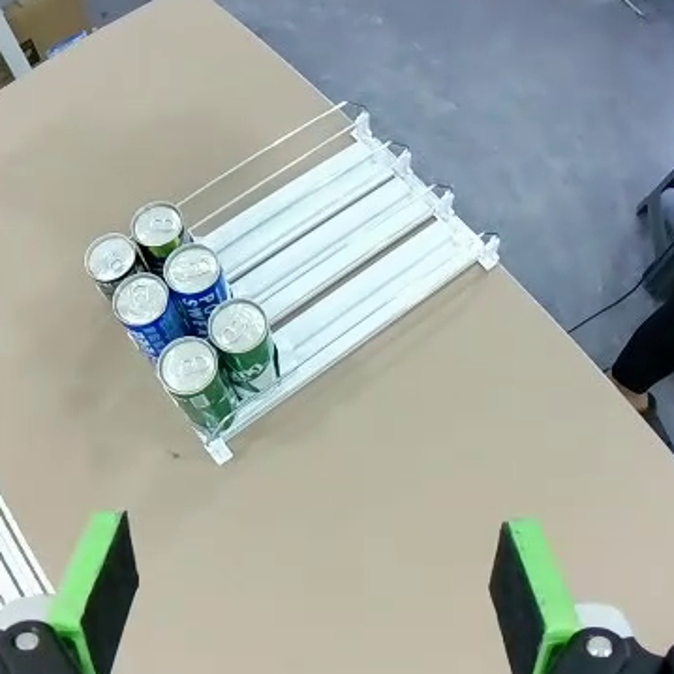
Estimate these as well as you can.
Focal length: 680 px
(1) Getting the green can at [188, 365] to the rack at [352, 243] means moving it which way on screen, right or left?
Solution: right
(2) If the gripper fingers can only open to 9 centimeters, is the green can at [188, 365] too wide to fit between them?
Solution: nope
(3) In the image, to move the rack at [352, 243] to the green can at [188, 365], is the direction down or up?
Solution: down
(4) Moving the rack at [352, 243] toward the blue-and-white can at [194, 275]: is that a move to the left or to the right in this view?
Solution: left
